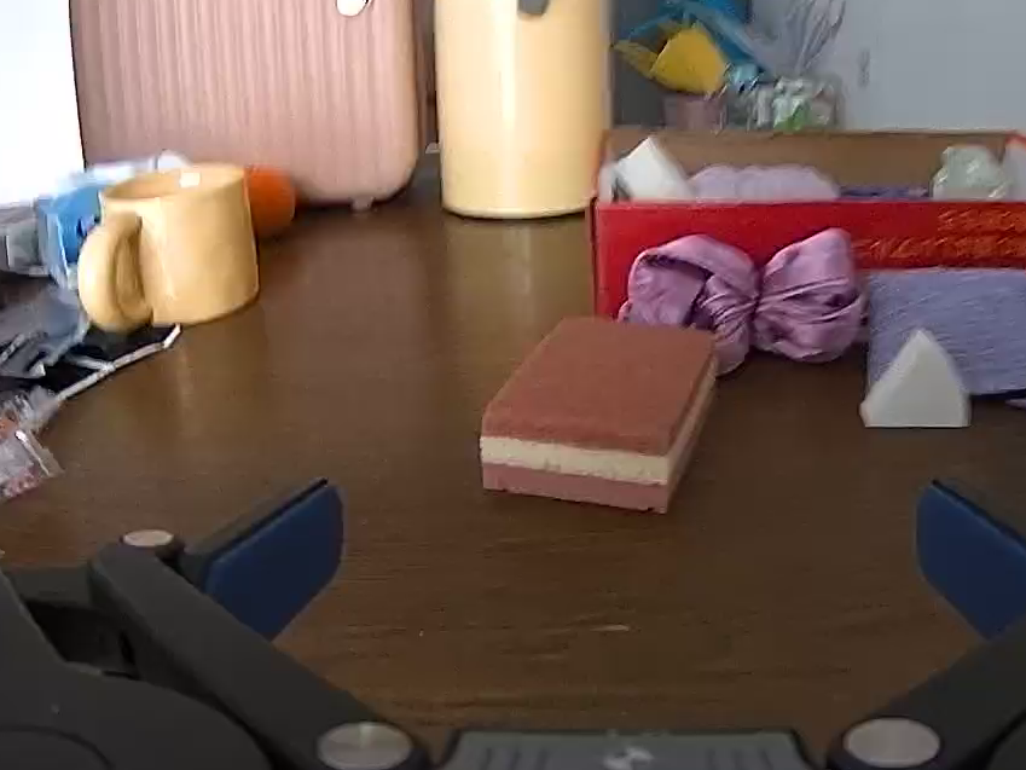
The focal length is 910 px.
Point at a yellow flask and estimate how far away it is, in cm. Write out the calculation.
Pixel: (523, 33)
Edges: (434, 18), (606, 12)
Size in the image = √((606 − 434)² + (18 − 12)²) = 172 px
Real size ≈ 13.0 cm
Depth = focal length × real size ÷ size in the image = 910 × 13.0 ÷ 172 = 68.8 cm
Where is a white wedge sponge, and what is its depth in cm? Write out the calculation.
Pixel: (917, 381)
Edges: (915, 330), (915, 428)
Size in the image = 428 − 330 = 98 px
Real size ≈ 4.0 cm
Depth = focal length × real size ÷ size in the image = 910 × 4.0 ÷ 98 = 37.1 cm
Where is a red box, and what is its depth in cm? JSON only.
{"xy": [865, 232], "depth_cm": 44.3}
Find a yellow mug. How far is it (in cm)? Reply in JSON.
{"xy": [175, 244], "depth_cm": 45.7}
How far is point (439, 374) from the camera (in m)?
0.41
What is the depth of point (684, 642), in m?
0.24
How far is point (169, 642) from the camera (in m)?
0.07
